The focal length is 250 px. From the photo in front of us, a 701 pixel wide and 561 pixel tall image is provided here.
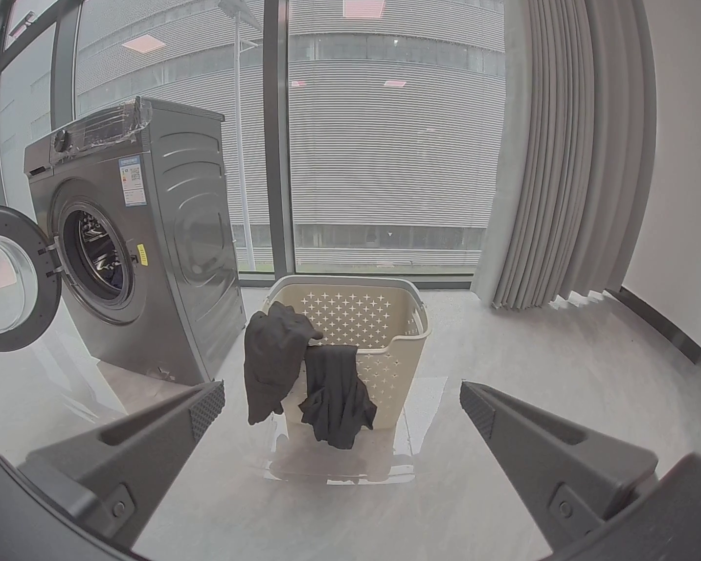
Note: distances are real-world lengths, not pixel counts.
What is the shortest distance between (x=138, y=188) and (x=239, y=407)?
657 millimetres

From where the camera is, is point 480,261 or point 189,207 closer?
point 189,207

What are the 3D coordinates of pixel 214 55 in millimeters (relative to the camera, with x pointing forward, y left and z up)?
(822, 634, 1055)

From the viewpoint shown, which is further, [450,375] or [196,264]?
[450,375]

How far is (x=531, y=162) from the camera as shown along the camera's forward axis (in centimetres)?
84.4

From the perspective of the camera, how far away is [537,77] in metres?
0.68

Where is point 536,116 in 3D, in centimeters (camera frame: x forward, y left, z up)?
(76.0, -76.3, 63.5)

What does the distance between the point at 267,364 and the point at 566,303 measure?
1.61m

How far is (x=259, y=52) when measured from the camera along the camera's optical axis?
83.6cm

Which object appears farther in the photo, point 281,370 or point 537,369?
point 537,369

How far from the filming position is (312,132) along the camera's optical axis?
40.27 inches

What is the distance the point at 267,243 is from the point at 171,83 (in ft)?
3.25

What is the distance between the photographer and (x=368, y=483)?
1.715 feet

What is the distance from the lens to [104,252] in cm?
73.0

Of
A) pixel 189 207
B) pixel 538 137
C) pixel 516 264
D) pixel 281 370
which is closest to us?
pixel 281 370

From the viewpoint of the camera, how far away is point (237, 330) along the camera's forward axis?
959 millimetres

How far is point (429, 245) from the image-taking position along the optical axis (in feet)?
4.30

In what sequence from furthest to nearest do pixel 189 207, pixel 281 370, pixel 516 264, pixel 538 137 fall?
pixel 516 264, pixel 538 137, pixel 189 207, pixel 281 370

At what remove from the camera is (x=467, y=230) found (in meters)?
1.26

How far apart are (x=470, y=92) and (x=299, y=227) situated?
1.06m

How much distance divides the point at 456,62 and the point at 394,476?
1.53 meters

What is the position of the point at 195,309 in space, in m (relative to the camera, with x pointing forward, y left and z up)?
(0.658, 0.442, -0.090)

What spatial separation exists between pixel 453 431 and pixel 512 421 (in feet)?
2.40
